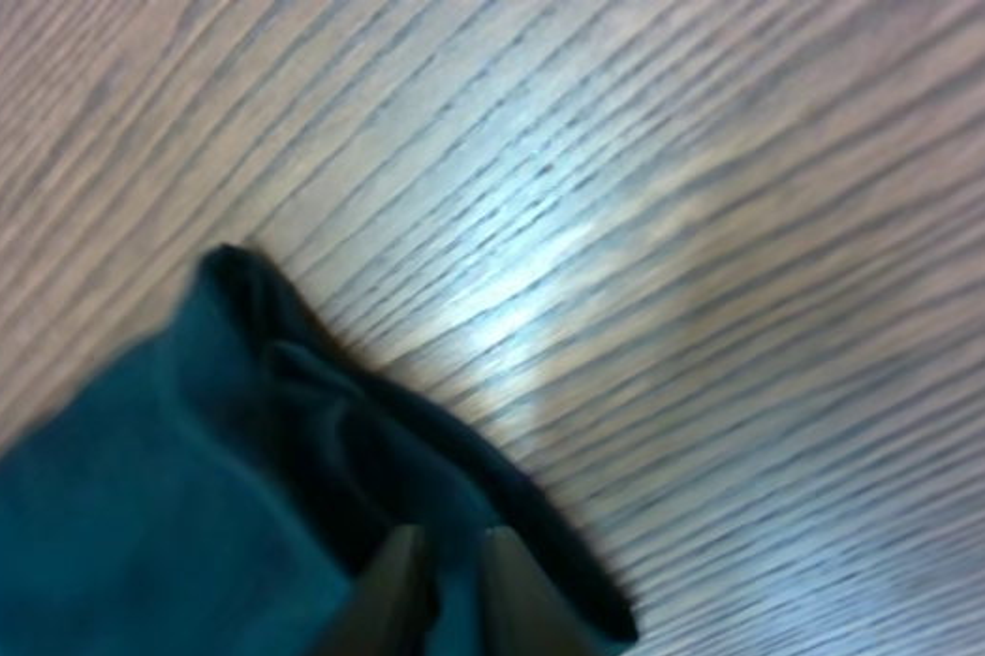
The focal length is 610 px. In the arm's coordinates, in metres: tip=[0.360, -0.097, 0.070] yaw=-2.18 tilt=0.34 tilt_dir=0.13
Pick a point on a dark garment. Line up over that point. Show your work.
Dark garment: at (156, 546)
Where the gripper would land: (516, 413)
Error right in the image ≈ -0.122 m
Error up in the image ≈ -0.057 m
Image right, in the arm's axes = (cos(yaw), sin(yaw)) = (cos(-2.18), sin(-2.18)) = (-0.572, -0.820)
Image up, in the arm's axes = (-sin(yaw), cos(yaw)) = (0.820, -0.572)
Move = error right × image right + error up × image up = -0.122 × (-0.572, -0.820) + (-0.057) × (0.820, -0.572) = (0.023, 0.133) m
Target = tip + move = (0.360, -0.097) + (0.023, 0.133) = (0.383, 0.036) m
Length of the move = √(0.023² + 0.133²) = 0.135 m
Lined up already (within 0.02 m)? 0.135 ≥ 0.02, so no
